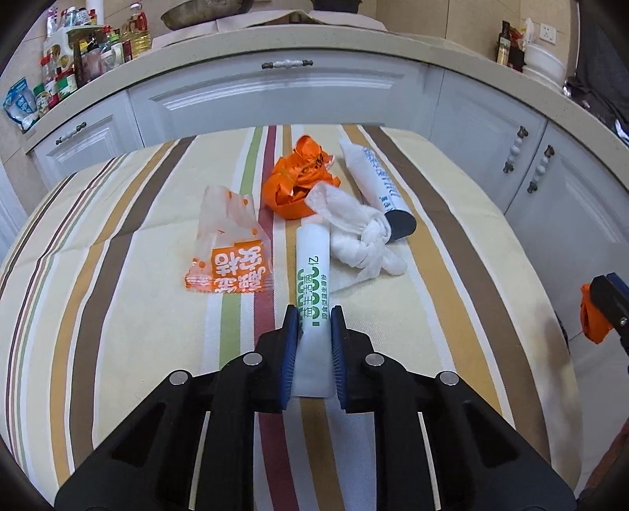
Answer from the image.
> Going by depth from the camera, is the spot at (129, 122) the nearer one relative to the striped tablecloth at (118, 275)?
Nope.
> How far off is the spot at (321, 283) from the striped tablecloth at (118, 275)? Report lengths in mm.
About 159 mm apart.
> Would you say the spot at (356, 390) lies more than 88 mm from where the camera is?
Nope.
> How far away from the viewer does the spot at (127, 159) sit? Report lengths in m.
Close to 0.29 m.
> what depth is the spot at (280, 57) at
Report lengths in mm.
Roughly 413 mm from the viewpoint.
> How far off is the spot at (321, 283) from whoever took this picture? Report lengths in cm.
12 cm.
